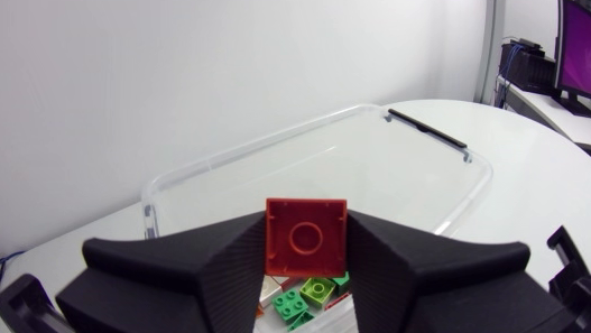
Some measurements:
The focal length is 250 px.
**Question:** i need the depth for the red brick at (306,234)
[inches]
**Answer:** About 3.7 in.

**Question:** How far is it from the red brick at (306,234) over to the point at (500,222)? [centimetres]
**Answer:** About 42.2 cm.

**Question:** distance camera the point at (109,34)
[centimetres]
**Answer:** About 29.4 cm.

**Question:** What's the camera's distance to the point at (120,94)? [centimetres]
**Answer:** About 35.7 cm.

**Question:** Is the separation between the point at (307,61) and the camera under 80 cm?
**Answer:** Yes.

